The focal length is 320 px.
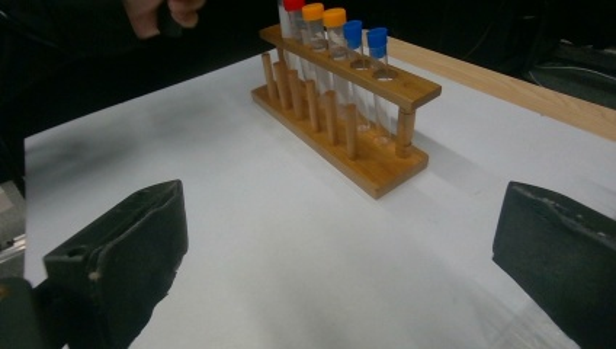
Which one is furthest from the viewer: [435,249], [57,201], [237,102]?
[237,102]

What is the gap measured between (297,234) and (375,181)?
8.2 cm

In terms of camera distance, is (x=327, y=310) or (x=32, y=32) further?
(x=32, y=32)

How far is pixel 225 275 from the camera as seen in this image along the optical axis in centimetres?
24.1

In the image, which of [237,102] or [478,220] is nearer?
[478,220]

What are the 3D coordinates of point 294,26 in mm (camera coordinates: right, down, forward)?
(-14, -157, 336)

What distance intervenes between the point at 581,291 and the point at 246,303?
0.200 m

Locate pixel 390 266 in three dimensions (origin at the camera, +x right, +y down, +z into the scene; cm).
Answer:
(6.1, 6.8, 23.2)

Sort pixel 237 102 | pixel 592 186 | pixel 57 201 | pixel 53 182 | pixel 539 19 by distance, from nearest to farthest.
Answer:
pixel 592 186 < pixel 57 201 < pixel 53 182 < pixel 237 102 < pixel 539 19

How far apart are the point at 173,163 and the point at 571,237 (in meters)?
0.353

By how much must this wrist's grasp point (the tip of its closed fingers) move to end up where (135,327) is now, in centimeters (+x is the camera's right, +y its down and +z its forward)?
(-4.4, 2.5, -4.8)

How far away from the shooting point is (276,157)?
339mm

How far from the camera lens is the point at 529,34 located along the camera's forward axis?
4.514 feet

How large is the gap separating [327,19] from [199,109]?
230mm

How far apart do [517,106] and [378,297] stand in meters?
0.290

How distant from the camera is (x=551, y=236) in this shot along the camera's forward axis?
2.67 inches

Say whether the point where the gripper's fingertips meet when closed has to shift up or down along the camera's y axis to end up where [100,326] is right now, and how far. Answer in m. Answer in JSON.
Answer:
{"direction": "down", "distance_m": 0.021}

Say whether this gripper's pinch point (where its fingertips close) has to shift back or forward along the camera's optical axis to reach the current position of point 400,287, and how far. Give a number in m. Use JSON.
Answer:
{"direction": "forward", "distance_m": 0.108}

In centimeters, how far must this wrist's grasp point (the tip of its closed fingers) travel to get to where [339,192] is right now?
18.2

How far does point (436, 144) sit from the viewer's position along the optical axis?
32.7 centimetres

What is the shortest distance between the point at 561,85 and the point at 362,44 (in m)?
1.705

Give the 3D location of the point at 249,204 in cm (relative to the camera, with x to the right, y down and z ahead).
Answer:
(-5.4, 2.8, 29.3)

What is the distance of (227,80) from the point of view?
0.492 m

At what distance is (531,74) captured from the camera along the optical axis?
61.97 inches

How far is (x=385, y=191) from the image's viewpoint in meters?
0.280

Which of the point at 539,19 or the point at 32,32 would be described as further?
the point at 539,19

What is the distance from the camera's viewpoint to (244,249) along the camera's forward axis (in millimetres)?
257
